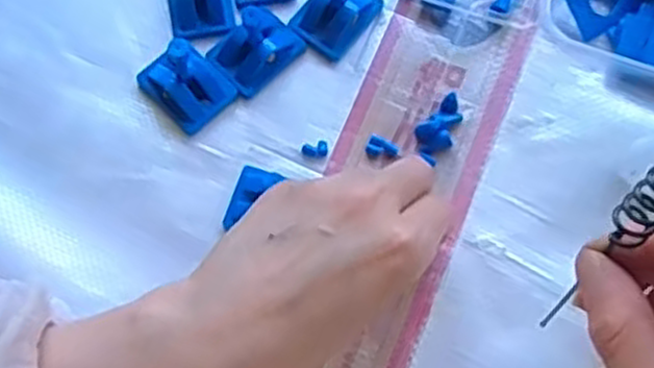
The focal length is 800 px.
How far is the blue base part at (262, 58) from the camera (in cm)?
40.8
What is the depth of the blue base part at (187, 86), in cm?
40.4
